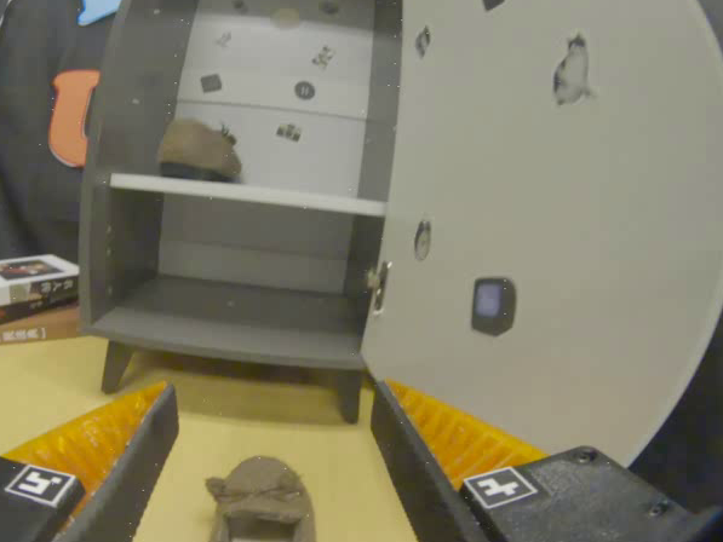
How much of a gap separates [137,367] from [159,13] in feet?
2.017

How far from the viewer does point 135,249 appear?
0.494 metres

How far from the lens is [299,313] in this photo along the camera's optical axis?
22.04 inches

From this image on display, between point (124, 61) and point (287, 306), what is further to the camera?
point (287, 306)

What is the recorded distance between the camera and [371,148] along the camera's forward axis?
629 mm

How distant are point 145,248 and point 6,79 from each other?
2.756ft

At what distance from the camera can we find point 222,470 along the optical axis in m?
0.359

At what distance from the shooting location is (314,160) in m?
0.669

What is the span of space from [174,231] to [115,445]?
607 millimetres

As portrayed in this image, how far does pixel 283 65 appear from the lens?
24.58 inches

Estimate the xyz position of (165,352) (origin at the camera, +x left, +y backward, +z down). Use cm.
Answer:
(30.5, -56.5, 15.6)

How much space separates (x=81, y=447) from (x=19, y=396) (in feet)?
1.486

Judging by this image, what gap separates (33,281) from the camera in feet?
1.615

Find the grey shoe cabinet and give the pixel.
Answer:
[242,159]

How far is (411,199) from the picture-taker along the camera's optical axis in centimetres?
38.3

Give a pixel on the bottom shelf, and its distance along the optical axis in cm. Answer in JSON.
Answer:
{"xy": [236, 316], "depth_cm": 51.0}

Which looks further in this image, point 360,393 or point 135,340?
point 360,393

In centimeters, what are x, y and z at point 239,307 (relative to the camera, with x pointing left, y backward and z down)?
(17.1, -54.2, 6.2)
